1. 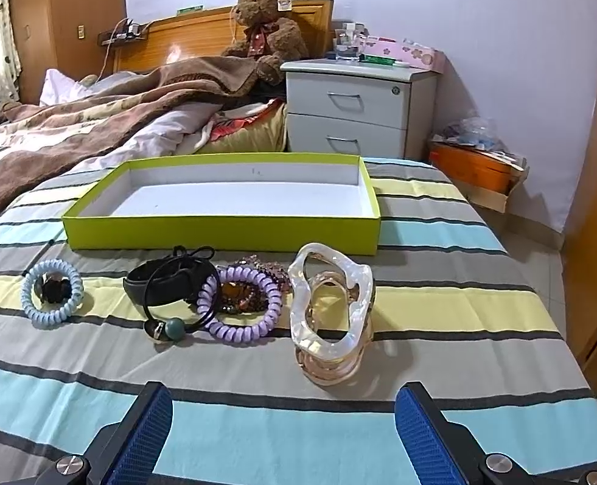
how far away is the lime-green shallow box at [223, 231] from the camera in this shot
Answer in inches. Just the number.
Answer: 11.4
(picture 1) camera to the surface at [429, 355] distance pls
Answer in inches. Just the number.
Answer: 8.1
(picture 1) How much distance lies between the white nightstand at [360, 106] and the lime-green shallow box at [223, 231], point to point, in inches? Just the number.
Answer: 34.1
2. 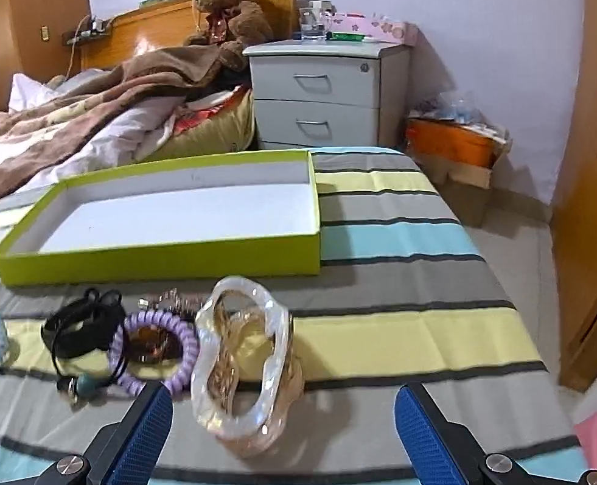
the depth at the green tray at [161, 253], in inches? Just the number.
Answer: 9.6
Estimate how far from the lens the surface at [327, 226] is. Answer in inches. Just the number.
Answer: 12.0
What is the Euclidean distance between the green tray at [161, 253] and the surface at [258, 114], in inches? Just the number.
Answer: 37.5
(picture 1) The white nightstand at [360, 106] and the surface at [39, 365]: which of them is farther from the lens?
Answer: white nightstand at [360, 106]
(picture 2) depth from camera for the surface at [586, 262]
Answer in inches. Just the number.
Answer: 27.4
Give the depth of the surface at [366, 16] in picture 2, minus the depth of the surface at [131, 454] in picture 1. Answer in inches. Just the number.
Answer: 40.7
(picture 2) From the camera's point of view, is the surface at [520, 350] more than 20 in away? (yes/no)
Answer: No
